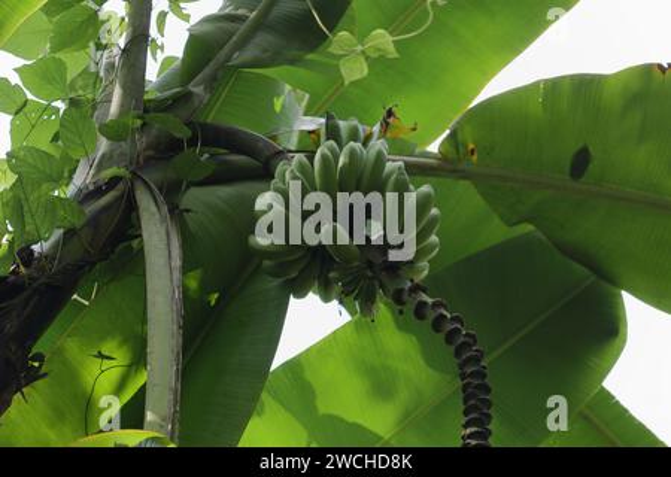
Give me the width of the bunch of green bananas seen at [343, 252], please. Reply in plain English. I'd say 0.34 meters.
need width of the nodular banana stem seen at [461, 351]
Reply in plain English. Probably around 0.04 meters.
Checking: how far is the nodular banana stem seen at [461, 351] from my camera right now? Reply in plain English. I'd say 2.84 meters.
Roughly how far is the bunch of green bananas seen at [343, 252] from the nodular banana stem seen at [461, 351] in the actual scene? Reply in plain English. Just about 0.40 meters.
